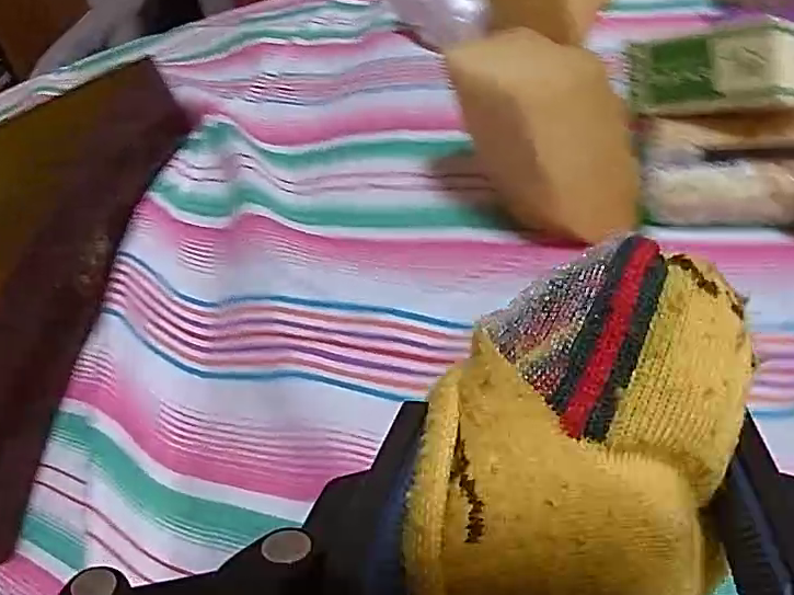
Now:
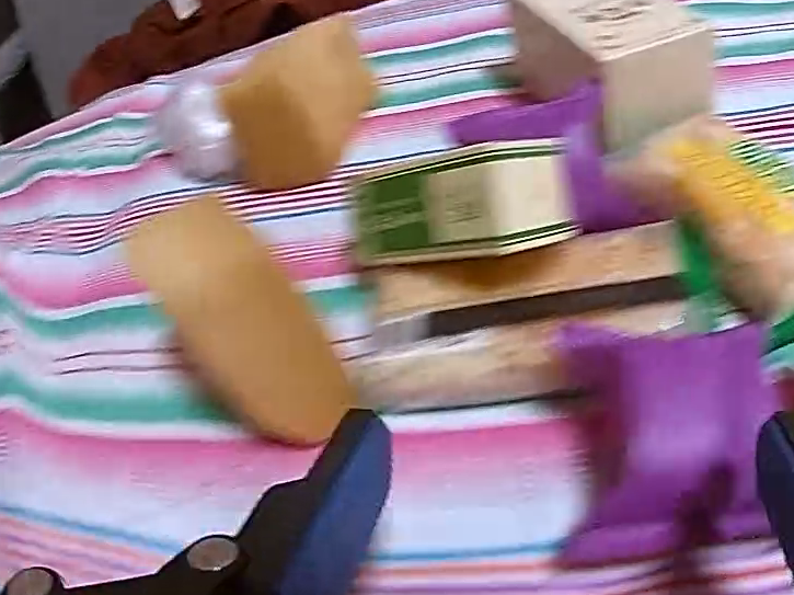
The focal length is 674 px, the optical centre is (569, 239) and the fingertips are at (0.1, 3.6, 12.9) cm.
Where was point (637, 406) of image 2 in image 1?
out of view
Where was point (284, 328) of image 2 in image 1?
[600, 132]
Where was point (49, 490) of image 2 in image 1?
[304, 279]
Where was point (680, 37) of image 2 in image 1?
out of view
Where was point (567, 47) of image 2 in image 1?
out of view
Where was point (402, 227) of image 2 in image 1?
[680, 82]
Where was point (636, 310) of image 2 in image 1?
out of view
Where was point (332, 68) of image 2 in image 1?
out of view
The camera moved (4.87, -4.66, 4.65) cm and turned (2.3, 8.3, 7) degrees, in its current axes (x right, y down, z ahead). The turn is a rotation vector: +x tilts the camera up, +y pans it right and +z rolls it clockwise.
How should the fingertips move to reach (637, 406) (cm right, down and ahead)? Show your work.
In image 1: out of view, so can't triangulate
Depth by eye ≈ 13.8 cm
Right of the camera = (x − centre x) × depth ÷ focal length = (637 − 569) × 13.8 ÷ 674 = 1.4 cm
Down from the camera = (y − centre y) × depth ÷ focal length = (406 − 239) × 13.8 ÷ 674 = 3.4 cm
From the fingertips = (right, down, depth) − fingertips = (1.4, 3.4, 13.8) − (0.1, 3.6, 12.9) = (1.3, -0.2, 0.9) cm
Between the fingers? maybe
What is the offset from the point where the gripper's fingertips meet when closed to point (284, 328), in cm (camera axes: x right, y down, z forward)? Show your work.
In image 1: (600, 132)
Lens distortion: too large to triangulate
Depth by eye ≈ 15.9 cm
Right of the camera ≈ -7.2 cm
Down from the camera ≈ 2.2 cm
From the fingertips = (right, down, depth) − fingertips = (-7.2, 2.2, 15.9) − (0.1, 3.6, 12.9) = (-7.3, -1.4, 3.0) cm
Between the fingers? no
